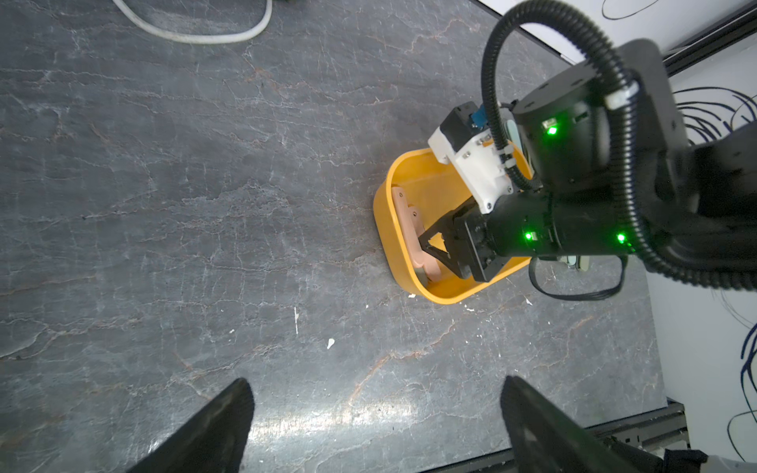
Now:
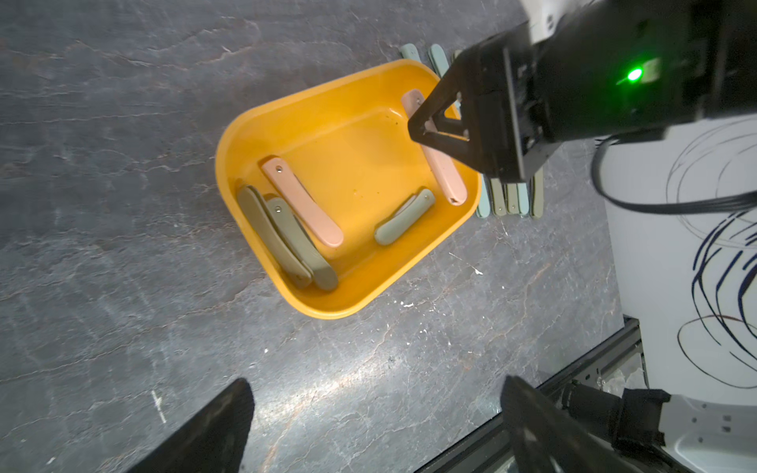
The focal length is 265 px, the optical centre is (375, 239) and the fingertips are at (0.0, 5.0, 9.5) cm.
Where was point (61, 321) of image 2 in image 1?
[258, 240]
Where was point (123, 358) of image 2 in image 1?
[284, 278]
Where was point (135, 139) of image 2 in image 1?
[319, 141]
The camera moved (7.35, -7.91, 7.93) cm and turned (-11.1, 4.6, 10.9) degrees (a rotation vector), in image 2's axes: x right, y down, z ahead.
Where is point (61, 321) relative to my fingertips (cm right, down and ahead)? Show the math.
In image 1: (258, 240)
Lens distortion: small
With the camera's turn undone = (258, 240) rotated by (11.1, -4.6, -10.9) degrees = (228, 213)
Disparity in x = 228 − 61 = 167 px
Pixels from centre = 228 − 375 = -147 px
Depth = (focal length × move right − pixels from centre × move ahead) ÷ disparity = (265 × 7.35 − (-147) × 7.93) ÷ 167 = (1947.75 − (-1165.71)) ÷ 167 = 3113.46 ÷ 167 = 18.6 cm
Right of the camera ≈ -22.2 cm
Down from the camera ≈ 5.4 cm
Offset = (right, down, depth) − fingertips = (-22.2, 5.4, 18.6) − (0.0, 5.0, 9.5) = (-22.2, 0.4, 9.1) cm
Would closing now pinch that exact spot? no
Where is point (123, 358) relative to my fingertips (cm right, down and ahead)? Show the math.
In image 1: (284, 278)
Lens distortion: small
With the camera's turn undone = (284, 278) rotated by (11.1, -4.6, -10.9) degrees = (266, 246)
Disparity in x = 266 − 123 = 143 px
Pixels from centre = 266 − 375 = -109 px
Depth = (focal length × move right − pixels from centre × move ahead) ÷ disparity = (265 × 7.35 − (-109) × 7.93) ÷ 143 = (1947.75 − (-864.37)) ÷ 143 = 2812.12 ÷ 143 = 19.7 cm
Right of the camera ≈ -18.8 cm
Down from the camera ≈ 8.3 cm
Offset = (right, down, depth) − fingertips = (-18.8, 8.3, 19.7) − (0.0, 5.0, 9.5) = (-18.8, 3.3, 10.2) cm
Would closing now pinch that exact spot? no
